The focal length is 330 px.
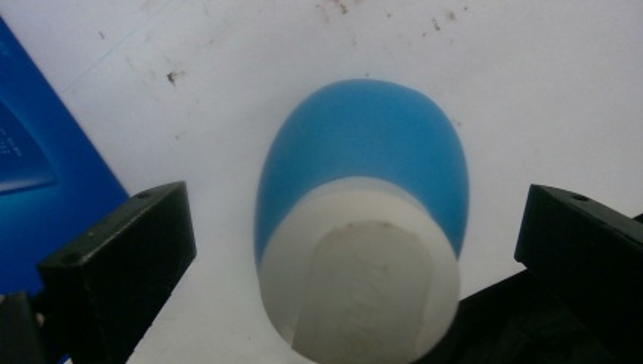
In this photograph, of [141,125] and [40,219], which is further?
[141,125]

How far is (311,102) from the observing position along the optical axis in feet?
0.712

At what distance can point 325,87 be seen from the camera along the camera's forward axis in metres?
0.227

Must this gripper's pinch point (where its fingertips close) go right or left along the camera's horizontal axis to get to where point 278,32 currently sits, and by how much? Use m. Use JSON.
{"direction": "left", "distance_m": 0.039}

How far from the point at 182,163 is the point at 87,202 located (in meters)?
0.067

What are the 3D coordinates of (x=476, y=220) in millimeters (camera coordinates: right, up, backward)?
(113, -28, -240)

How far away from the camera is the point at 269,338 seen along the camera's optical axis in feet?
0.917

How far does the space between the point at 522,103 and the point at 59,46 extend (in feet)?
1.083

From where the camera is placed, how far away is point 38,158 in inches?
8.13

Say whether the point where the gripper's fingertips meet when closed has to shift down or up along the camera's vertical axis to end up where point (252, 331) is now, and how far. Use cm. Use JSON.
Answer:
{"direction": "down", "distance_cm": 12.0}

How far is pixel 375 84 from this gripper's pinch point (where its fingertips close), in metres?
0.134

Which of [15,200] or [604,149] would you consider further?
[604,149]

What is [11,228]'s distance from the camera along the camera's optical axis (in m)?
0.174

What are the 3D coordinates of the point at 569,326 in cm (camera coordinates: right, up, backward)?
(25.8, -15.1, -34.0)

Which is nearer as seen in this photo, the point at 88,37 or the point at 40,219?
the point at 40,219

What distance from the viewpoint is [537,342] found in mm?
348

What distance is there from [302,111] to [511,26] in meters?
0.144

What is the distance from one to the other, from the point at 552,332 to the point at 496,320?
0.173 ft

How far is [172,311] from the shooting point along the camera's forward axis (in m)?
0.281

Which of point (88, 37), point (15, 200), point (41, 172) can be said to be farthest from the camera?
point (88, 37)

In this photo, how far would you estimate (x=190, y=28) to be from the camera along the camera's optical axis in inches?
8.98

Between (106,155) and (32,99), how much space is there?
0.057 m

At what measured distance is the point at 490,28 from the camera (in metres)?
0.210

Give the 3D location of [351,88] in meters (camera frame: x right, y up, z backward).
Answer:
(0.019, 0.061, -0.216)

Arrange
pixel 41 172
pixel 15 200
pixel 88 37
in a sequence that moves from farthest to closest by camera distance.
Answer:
pixel 88 37
pixel 41 172
pixel 15 200

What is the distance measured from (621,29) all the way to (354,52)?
0.165 metres

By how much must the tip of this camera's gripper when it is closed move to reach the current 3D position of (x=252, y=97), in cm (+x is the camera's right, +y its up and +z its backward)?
(-5.9, 6.8, -12.1)
